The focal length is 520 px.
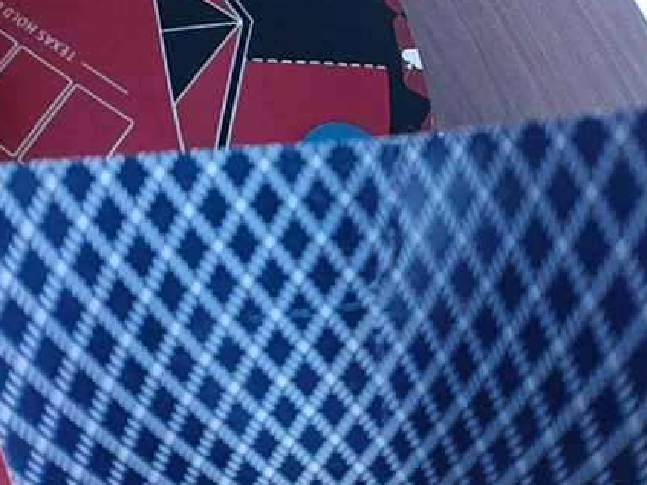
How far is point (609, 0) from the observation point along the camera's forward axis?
0.363m

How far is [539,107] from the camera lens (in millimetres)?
308

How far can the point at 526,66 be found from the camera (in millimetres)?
312

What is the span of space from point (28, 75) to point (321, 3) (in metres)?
0.160

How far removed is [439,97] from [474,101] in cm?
2.5

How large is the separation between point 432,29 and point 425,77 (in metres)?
0.035

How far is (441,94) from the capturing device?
11.18 inches

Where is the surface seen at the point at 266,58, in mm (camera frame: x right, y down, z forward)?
(-29, -92, 250)

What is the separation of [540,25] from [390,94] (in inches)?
5.91

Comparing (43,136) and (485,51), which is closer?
(43,136)

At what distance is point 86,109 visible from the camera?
217mm

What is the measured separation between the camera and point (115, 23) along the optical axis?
227 millimetres

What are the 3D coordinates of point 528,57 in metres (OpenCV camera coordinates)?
(0.138, -0.122, 0.314)

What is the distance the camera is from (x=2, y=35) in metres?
0.207

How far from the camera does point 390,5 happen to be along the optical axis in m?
0.280

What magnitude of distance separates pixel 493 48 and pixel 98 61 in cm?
23.6

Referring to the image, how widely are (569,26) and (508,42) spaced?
0.074 m

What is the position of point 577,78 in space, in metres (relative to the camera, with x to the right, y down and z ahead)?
(0.182, -0.114, 0.328)

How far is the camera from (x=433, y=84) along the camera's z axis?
28.3cm
